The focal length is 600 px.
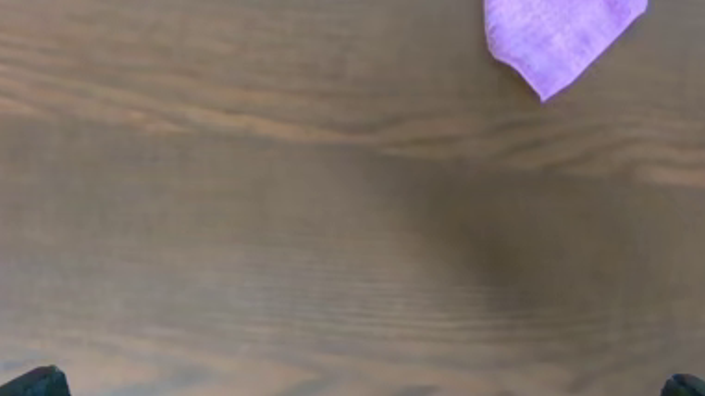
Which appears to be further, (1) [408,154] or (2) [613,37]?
(2) [613,37]

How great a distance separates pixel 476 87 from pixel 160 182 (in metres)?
0.276

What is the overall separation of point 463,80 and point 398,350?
242mm

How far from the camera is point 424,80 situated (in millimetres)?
520

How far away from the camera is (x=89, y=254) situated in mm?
423

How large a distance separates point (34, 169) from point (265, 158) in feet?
0.555

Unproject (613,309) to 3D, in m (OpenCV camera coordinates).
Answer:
(0.202, 0.086, 0.461)

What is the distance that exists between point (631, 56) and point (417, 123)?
9.10 inches

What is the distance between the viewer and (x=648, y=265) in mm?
480

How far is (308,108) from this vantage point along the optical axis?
494mm

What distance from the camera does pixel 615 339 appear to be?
45.2cm

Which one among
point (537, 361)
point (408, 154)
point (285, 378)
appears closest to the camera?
point (285, 378)

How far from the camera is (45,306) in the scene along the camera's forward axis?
0.406 metres

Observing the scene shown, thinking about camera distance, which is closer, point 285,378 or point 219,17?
point 285,378

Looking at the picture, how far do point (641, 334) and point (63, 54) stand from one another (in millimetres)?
504

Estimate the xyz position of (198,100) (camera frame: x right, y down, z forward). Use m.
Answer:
(-0.123, -0.078, 0.483)

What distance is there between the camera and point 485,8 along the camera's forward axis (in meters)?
0.549

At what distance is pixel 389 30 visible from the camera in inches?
21.15

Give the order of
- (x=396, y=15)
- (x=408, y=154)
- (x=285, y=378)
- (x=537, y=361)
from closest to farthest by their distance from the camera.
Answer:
(x=285, y=378), (x=537, y=361), (x=408, y=154), (x=396, y=15)

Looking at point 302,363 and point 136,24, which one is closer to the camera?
point 302,363

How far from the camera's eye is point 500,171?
1.625 ft

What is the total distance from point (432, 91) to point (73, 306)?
32.5cm

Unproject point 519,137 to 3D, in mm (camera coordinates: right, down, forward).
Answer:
(142, -51, 511)
